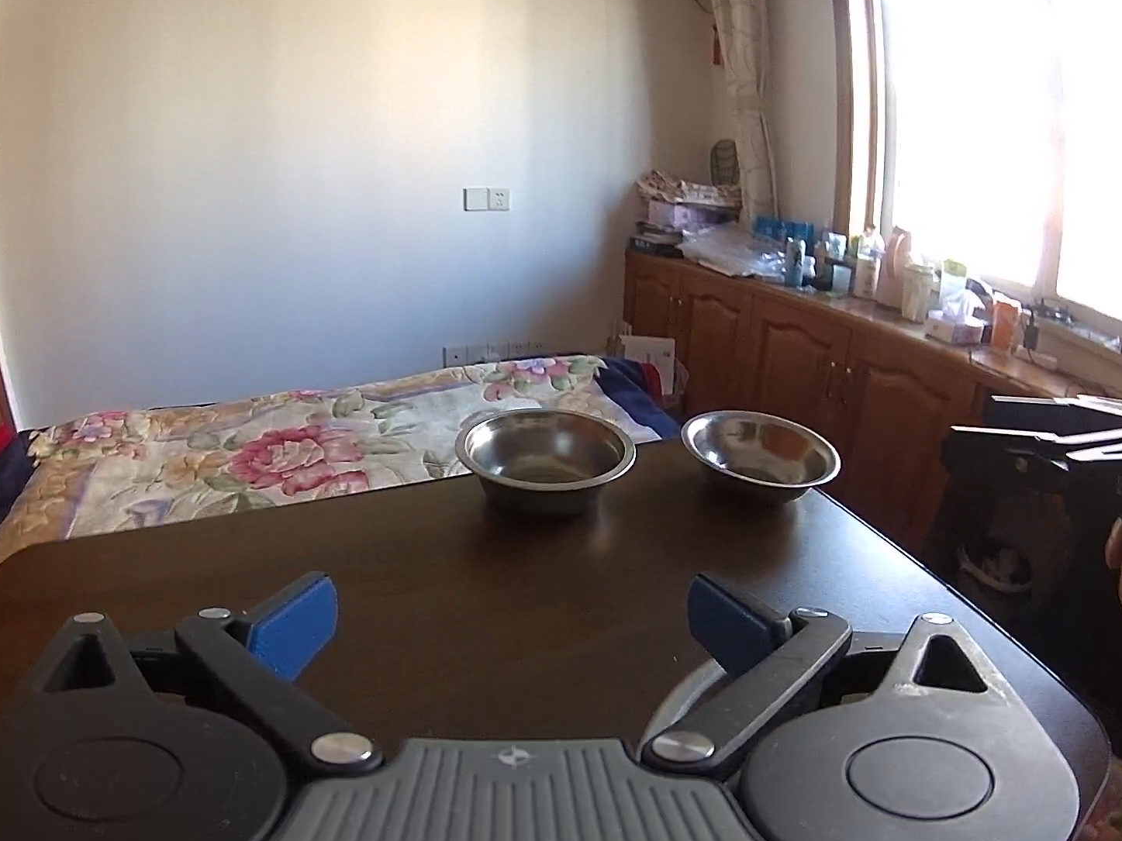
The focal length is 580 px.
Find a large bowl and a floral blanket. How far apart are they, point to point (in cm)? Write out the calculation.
Large bowl: at (543, 462), depth: about 46.2 cm
Floral blanket: at (108, 472), depth: about 92.7 cm
Offset in the image plane: about 82.2 cm
Depth offset = 92.7 - 46.2 = 46.5 cm
Distance = sqrt(offset in the image plane^2 + depth offset^2) = sqrt(82.2^2 + 46.5^2) = 94.4 cm
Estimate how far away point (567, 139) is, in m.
1.970
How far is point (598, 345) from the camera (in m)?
2.377
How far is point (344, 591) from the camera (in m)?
0.336
